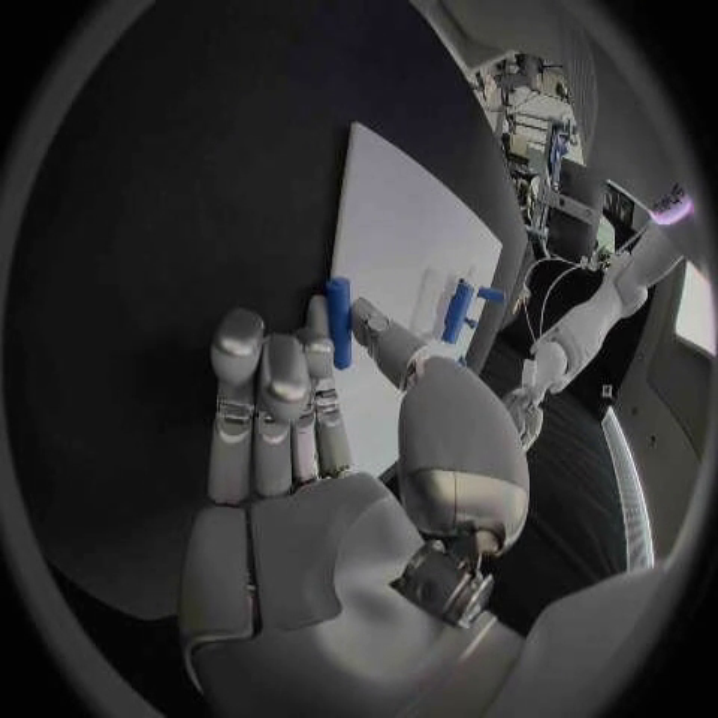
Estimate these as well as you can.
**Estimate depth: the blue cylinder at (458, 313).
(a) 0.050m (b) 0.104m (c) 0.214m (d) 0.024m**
(c)

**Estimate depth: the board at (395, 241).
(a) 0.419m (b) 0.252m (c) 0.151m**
(c)

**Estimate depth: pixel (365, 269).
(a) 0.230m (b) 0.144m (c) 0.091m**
(b)

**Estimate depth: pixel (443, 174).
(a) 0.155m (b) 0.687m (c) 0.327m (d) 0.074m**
(a)

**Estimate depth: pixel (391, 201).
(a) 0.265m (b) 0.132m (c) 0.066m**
(b)

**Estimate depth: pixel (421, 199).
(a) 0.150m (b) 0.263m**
(a)

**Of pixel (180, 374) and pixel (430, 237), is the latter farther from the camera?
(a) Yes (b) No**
(a)

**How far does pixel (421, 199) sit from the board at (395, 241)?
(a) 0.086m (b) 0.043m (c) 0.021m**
(b)

